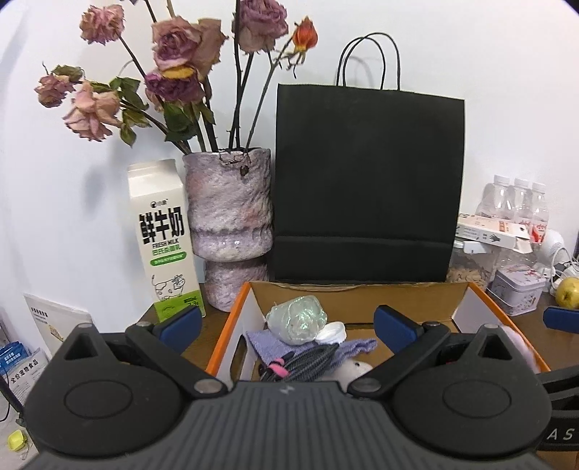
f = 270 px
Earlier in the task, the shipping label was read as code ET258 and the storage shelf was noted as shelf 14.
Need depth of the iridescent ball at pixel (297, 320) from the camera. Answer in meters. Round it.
0.30 m
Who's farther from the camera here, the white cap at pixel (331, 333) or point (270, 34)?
the white cap at pixel (331, 333)
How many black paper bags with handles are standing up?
One
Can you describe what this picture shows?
A black robotic gripper is in front of an open box of mixed items, with a vase of dried roses, a white and green carton and a black paper bag behind it.
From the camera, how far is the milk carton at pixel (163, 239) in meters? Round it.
0.32 m
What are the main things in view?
Dried flowers in a vase, a carton, a paper bag, an open box, plastic bottles and a black gripper
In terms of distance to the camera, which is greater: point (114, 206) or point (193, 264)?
point (114, 206)
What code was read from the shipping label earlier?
The shipping label code was ET258.
